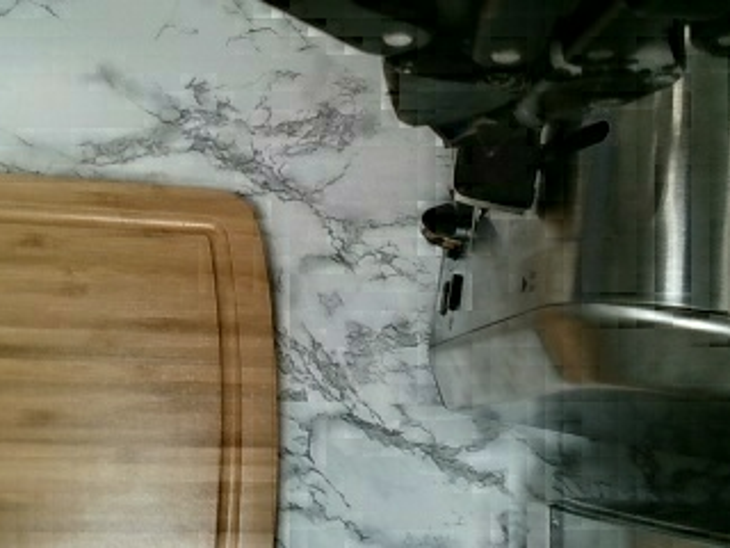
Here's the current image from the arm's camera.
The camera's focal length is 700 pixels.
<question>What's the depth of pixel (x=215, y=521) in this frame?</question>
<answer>31.6 centimetres</answer>
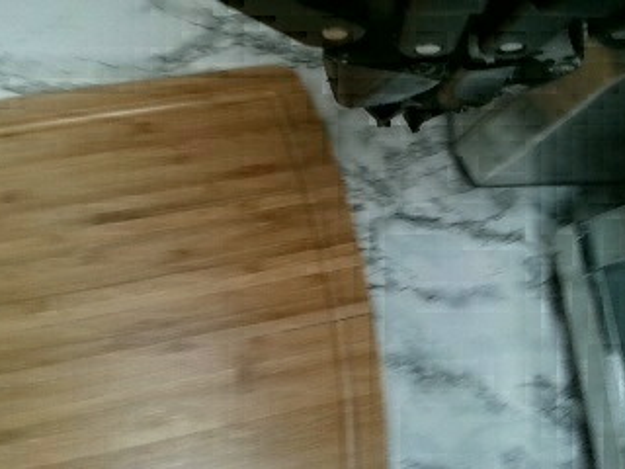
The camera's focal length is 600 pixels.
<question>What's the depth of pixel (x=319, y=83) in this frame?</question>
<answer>40.7 centimetres</answer>
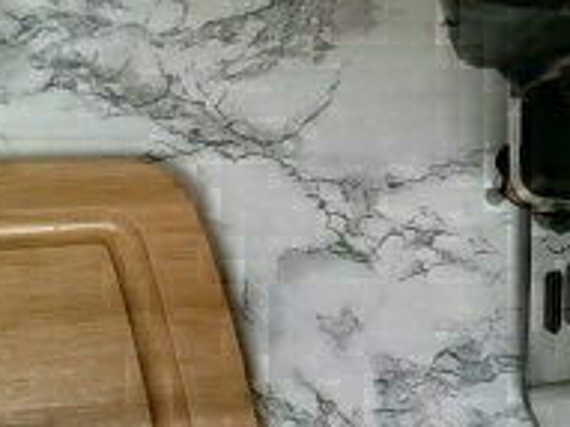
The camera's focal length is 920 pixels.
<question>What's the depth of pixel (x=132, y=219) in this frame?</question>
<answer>25.4 centimetres</answer>
